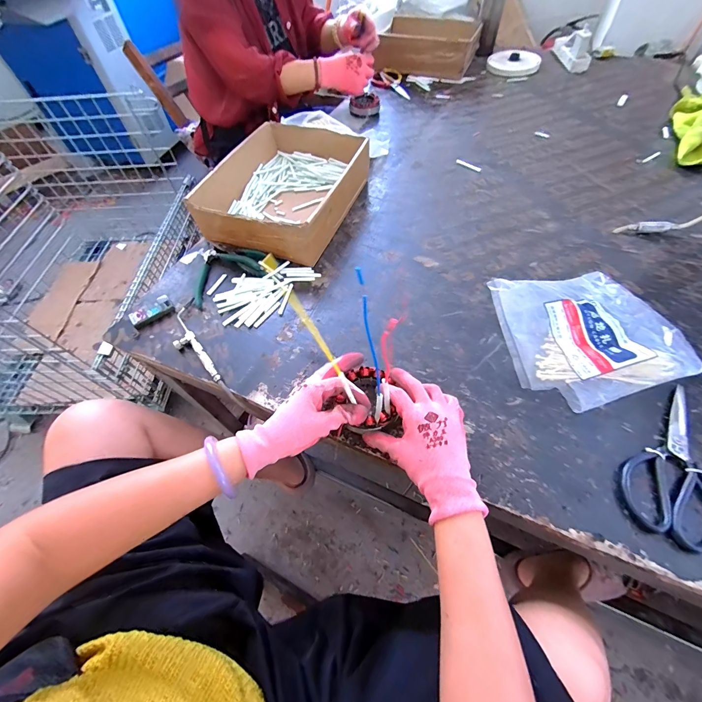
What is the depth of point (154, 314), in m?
0.534
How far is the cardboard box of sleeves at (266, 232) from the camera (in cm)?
65.2
